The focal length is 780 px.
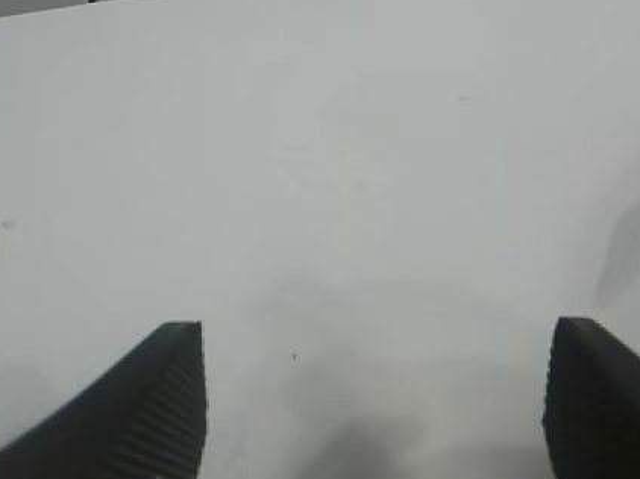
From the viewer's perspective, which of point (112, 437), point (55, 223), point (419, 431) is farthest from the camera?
point (55, 223)

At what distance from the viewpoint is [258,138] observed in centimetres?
25.5

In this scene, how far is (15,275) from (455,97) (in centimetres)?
14.6

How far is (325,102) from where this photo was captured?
0.873 ft

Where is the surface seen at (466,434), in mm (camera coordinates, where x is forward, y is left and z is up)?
(179, -33, -44)

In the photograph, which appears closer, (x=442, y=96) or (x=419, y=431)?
(x=419, y=431)

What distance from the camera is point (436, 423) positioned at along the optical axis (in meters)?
0.18

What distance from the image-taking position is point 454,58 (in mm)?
278

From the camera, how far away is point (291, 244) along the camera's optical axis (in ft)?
0.73

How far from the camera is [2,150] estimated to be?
0.846ft

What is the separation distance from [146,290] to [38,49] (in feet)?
0.44

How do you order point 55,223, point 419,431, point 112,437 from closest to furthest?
point 112,437, point 419,431, point 55,223

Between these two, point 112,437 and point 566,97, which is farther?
point 566,97

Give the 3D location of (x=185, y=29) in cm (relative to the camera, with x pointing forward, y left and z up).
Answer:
(30.5, 5.2, 8.2)

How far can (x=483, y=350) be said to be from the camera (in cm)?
19.3

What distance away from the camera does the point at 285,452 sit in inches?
7.11

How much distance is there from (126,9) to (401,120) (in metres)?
0.13

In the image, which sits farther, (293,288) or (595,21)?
(595,21)

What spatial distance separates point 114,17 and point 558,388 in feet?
0.84

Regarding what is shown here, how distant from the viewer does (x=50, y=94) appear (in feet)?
0.91

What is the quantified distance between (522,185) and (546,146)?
0.02 metres

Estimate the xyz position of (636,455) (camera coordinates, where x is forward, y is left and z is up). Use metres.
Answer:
(0.087, -0.035, -0.024)

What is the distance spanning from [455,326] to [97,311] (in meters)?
0.09
